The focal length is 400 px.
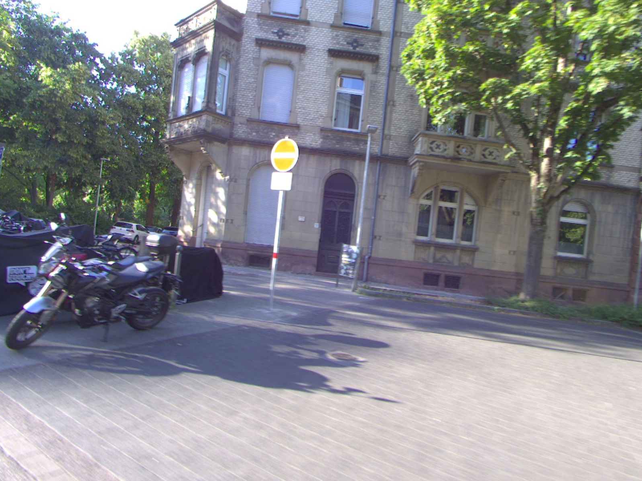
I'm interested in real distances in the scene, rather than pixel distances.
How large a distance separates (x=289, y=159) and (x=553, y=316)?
866 cm

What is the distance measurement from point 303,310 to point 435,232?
28.3 feet

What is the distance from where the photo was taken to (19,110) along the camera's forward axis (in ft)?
92.9

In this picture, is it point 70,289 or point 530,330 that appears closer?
point 70,289

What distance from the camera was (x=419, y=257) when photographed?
14.8 meters

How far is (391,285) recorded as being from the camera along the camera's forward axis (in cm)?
1462

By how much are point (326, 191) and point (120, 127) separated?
25625 millimetres

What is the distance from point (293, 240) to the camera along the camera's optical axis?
14.8m

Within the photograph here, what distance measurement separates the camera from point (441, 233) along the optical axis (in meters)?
15.1

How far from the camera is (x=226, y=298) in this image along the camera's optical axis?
8.41m

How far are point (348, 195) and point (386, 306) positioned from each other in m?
6.36

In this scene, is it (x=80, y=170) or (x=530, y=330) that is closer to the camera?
(x=530, y=330)

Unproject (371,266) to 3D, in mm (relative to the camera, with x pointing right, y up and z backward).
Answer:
(1875, -929, -14639)

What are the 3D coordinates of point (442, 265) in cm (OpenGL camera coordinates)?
(458, -93, -1470)

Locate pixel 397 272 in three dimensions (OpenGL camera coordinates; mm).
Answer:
(2881, -1157, -14646)

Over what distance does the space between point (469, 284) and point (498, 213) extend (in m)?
2.82

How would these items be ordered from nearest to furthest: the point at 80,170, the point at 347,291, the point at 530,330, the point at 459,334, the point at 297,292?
1. the point at 459,334
2. the point at 530,330
3. the point at 297,292
4. the point at 347,291
5. the point at 80,170

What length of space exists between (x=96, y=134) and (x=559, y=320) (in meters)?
29.4

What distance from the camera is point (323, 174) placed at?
582 inches

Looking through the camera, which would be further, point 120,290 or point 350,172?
point 350,172

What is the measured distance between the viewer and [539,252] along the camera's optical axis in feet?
37.5

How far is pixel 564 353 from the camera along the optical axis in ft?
21.3

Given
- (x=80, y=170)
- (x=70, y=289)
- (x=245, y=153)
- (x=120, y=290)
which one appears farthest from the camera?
(x=80, y=170)
